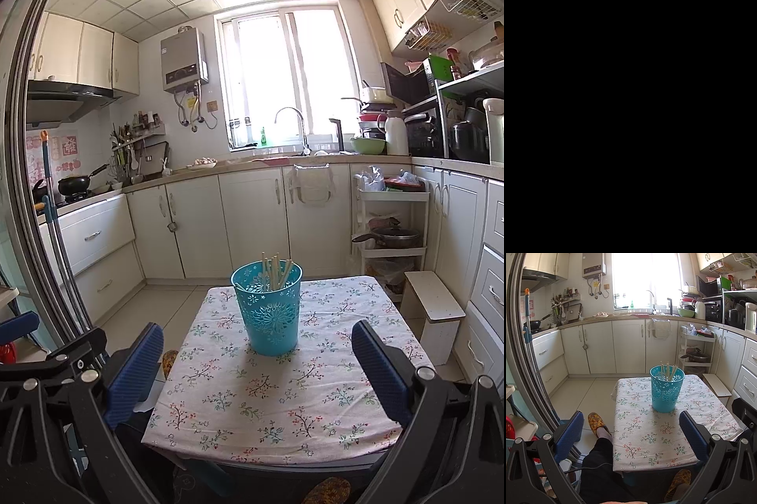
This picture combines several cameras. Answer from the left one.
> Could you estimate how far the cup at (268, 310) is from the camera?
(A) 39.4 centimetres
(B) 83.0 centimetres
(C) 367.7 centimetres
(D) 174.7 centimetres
(A)
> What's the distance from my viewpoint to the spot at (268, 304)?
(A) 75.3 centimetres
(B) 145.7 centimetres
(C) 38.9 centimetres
(C)
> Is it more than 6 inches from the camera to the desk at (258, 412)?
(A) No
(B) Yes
(B)
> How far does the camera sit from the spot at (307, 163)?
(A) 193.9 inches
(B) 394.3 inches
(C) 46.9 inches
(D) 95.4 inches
(C)
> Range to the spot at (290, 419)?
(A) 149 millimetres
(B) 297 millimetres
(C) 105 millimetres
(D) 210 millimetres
(B)
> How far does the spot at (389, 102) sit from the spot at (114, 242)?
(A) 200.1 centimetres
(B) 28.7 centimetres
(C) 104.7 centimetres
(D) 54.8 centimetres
(A)
